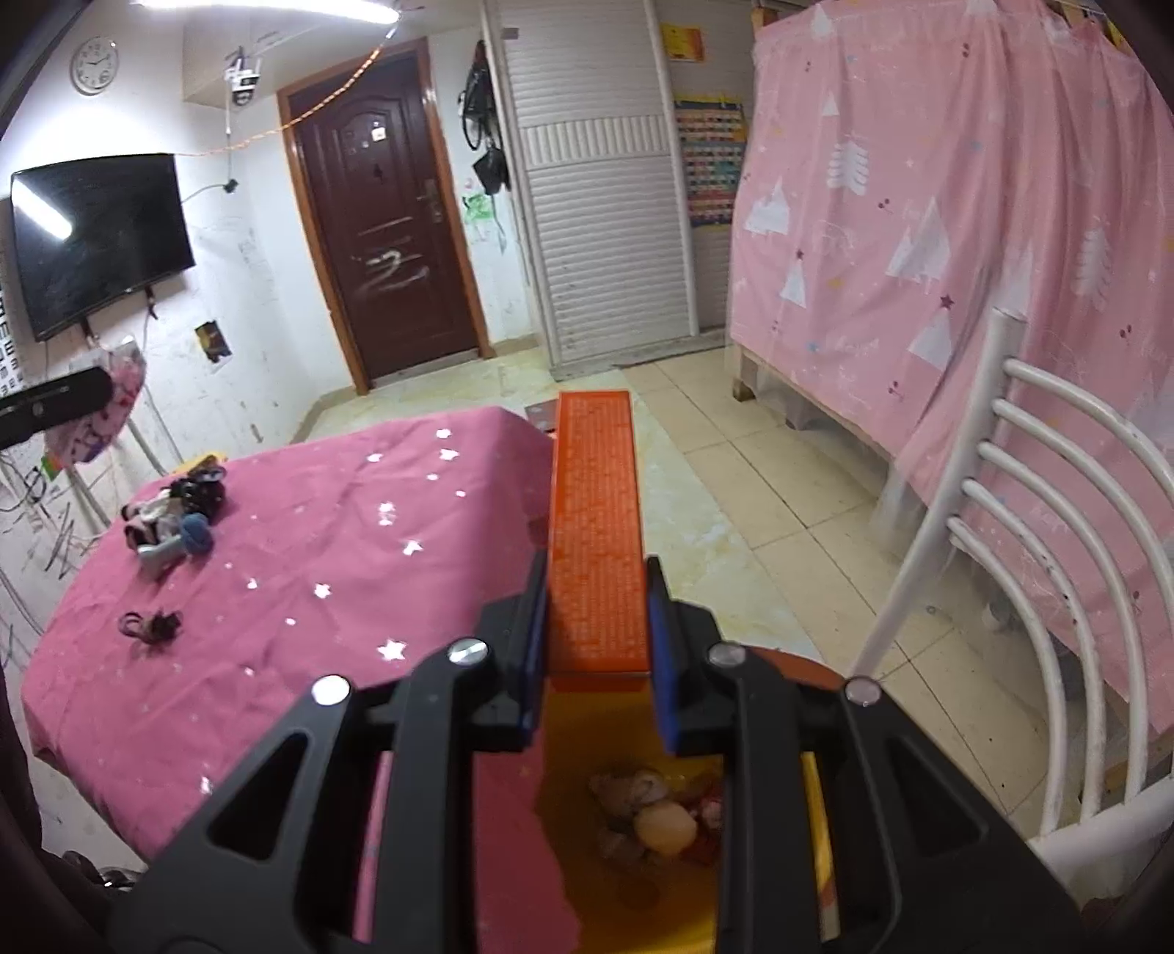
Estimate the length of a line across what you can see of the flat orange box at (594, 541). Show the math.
Actual span ≈ 2.3 cm
Edge pixels: (549, 542), (642, 540)
Span in the image = √((642 − 549)² + (542 − 540)²) = 93 px
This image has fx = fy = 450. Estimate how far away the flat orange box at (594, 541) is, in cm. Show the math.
Distance = focal length × actual span / span in the image = 450 × 2.3 / 93 = 11.1 cm
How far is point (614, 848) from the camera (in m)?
0.303
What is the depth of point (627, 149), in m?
1.641
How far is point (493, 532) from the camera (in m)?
0.272
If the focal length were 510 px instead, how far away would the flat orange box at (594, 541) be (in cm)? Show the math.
Distance = focal length × actual span / span in the image = 510 × 2.3 / 93 = 12.6 cm
